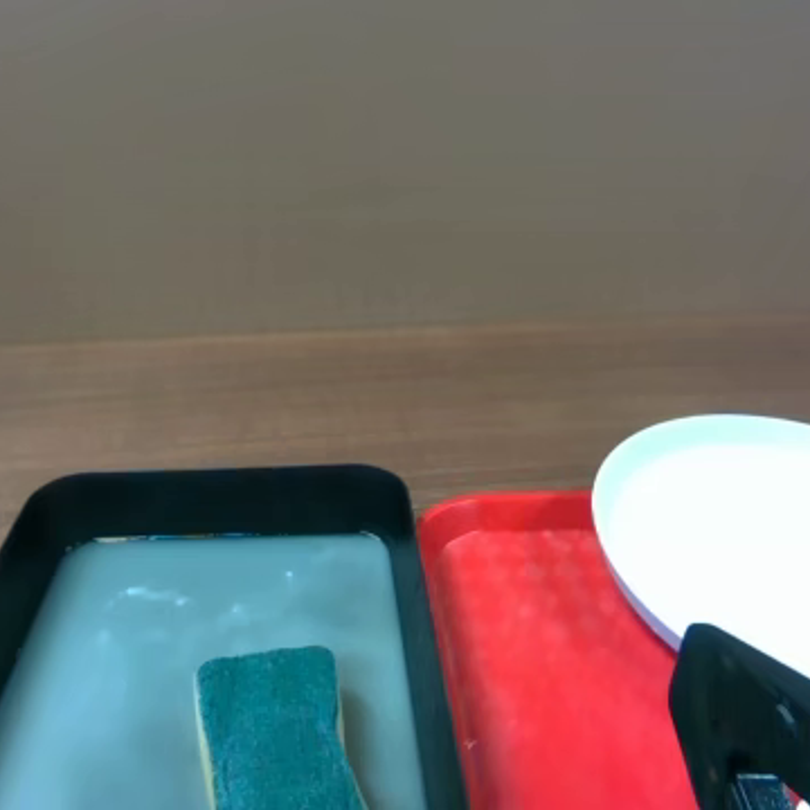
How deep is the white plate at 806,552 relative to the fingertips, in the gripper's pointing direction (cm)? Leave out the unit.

21.4

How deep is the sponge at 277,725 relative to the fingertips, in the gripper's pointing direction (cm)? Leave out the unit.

10.8

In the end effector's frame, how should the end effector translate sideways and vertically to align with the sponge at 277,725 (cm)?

1.0 left, 13.8 down

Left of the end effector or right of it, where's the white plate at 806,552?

right

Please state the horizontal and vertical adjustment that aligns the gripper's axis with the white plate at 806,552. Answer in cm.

24.2 right, 14.6 down

